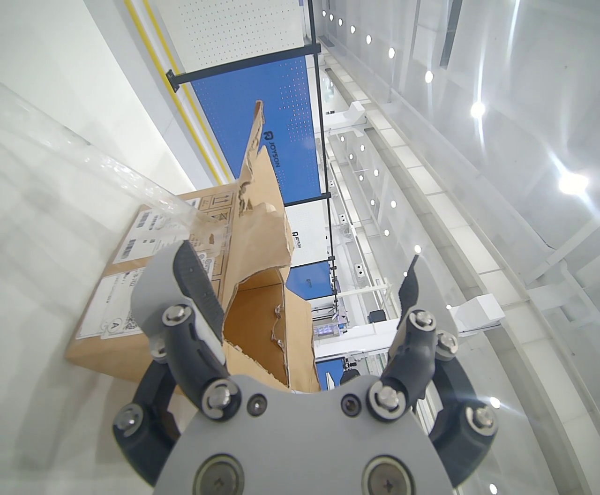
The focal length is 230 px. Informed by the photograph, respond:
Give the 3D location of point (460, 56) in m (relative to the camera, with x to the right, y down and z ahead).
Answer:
(3.628, -4.523, 4.856)

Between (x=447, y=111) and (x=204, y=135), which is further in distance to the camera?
(x=447, y=111)

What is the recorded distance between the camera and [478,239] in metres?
5.018

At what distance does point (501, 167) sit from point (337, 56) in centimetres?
838.2

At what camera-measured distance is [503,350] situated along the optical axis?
4310 mm

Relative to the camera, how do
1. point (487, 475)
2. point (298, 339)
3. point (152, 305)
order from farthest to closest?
1. point (487, 475)
2. point (298, 339)
3. point (152, 305)

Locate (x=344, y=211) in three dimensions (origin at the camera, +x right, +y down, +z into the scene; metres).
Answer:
(1.384, -1.301, 7.965)

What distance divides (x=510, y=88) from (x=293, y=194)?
471.3cm

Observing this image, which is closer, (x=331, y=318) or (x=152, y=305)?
(x=152, y=305)

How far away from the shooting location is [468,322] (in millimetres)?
4328

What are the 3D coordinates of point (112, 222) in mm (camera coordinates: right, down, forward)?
(-259, -34, 289)

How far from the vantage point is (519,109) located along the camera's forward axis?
377.9 centimetres

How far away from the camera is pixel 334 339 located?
6.023 metres

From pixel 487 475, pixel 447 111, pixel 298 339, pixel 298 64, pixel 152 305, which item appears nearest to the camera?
pixel 152 305

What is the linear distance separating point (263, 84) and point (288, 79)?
0.698 ft

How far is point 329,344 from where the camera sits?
5.980 metres

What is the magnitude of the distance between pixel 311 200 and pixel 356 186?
5938mm

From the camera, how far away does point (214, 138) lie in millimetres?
2076

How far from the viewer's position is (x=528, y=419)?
369.0cm

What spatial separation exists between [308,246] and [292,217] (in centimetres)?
73.0

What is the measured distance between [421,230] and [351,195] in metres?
2.881

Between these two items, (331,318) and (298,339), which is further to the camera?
(331,318)

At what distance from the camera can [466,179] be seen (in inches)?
208.05
